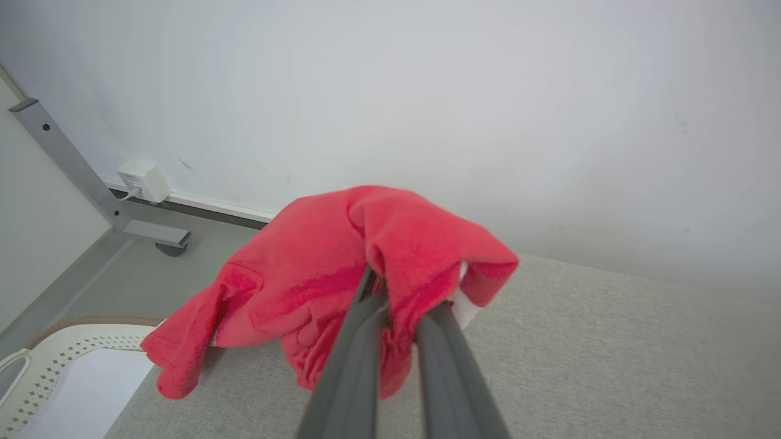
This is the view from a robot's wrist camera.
1. Check the length of the small white box at x=144, y=180. Answer in a sentence.
Taking its longest dimension, the small white box at x=144, y=180 measures about 11.9 centimetres.
2. What depth would a depth sensor at the camera report for the small white box at x=144, y=180? Answer in a sentence.
The small white box at x=144, y=180 sits 72.4 centimetres from the camera.
